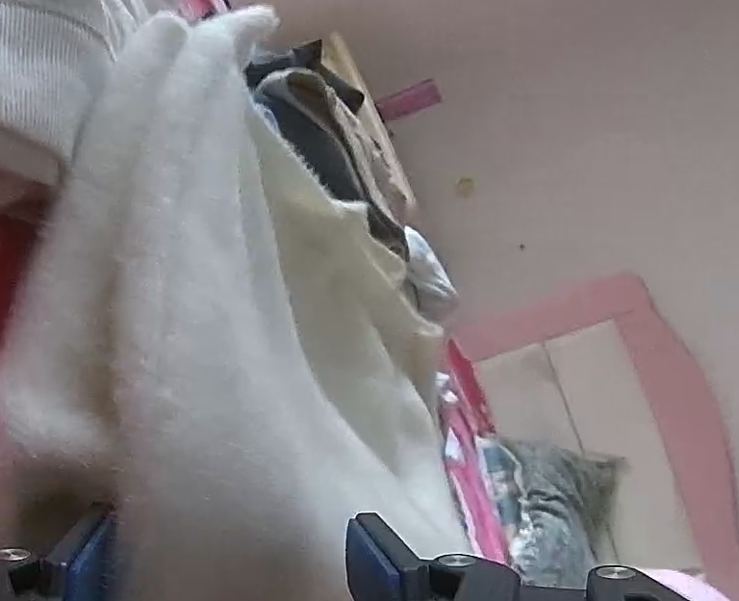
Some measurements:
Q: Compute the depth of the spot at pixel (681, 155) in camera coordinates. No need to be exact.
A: 181 centimetres.
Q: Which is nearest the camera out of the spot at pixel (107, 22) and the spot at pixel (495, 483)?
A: The spot at pixel (107, 22).
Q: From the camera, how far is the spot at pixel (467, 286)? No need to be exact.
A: 186 centimetres.
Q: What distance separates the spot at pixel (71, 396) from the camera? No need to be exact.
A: 15 centimetres.
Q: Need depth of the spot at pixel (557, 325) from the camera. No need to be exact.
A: 169 centimetres.
